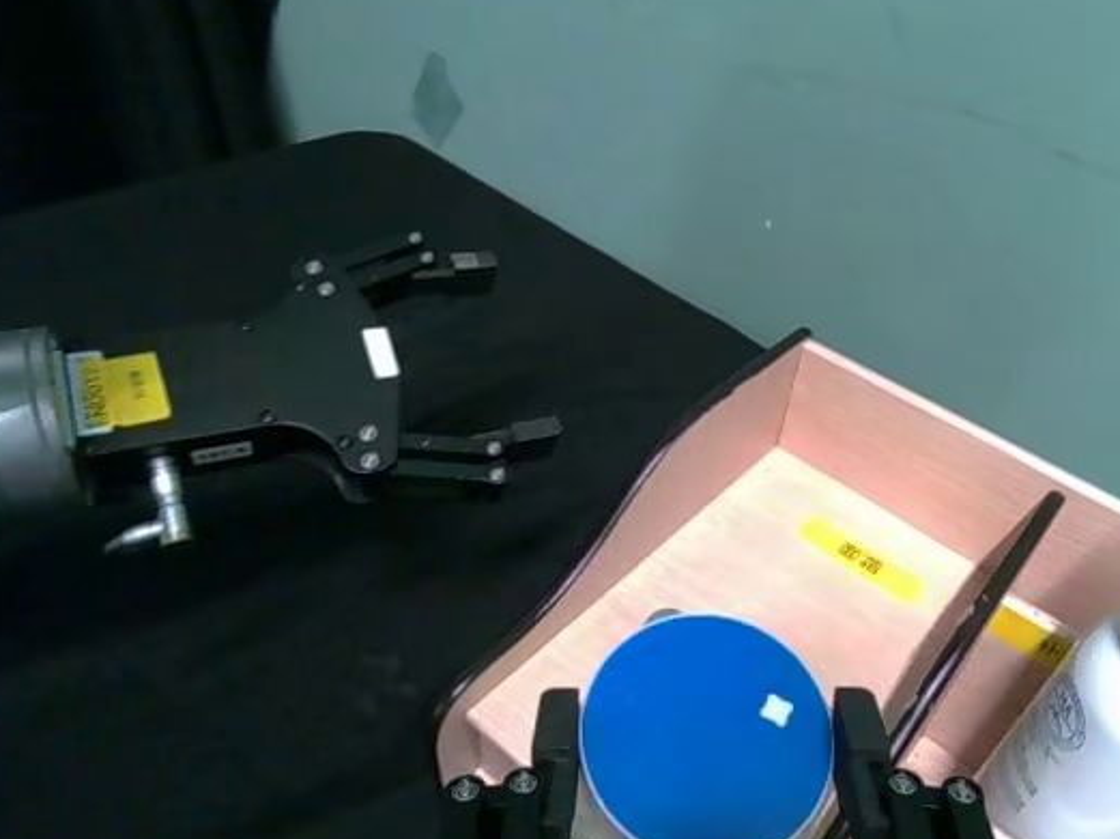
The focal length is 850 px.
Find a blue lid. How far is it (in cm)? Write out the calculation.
Position in the image: (704, 717)
Opposite edges: (581, 740), (830, 740)
Span in the image = 830 - 581 = 249 px
Actual span: about 4.7 cm
Depth = focal length * actual span / span in the image = 850 * 4.7 / 249 = 16.0 cm
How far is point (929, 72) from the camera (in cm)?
41.3
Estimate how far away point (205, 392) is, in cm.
26.7
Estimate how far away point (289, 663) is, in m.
0.353
